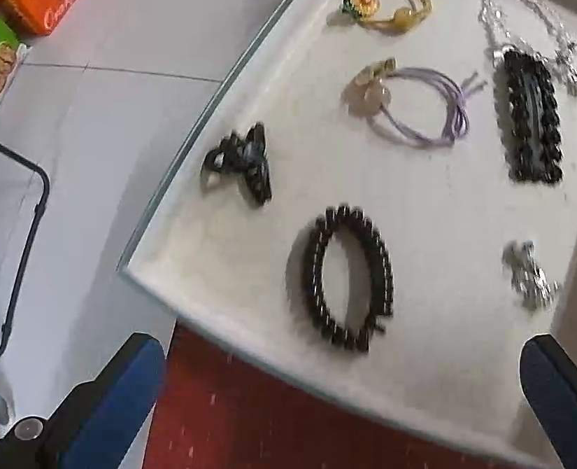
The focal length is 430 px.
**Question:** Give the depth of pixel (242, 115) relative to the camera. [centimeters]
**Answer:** Pixel (242, 115) sits about 21.8 centimeters away.

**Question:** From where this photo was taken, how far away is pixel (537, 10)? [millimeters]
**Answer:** The depth is 219 millimeters.

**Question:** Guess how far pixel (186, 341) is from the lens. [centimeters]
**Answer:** About 20.2 centimeters.

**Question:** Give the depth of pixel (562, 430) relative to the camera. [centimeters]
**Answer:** Looks like 7.6 centimeters.

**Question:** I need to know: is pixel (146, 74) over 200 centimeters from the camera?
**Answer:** no

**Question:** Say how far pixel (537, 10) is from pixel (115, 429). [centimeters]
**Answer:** Around 30.6 centimeters.

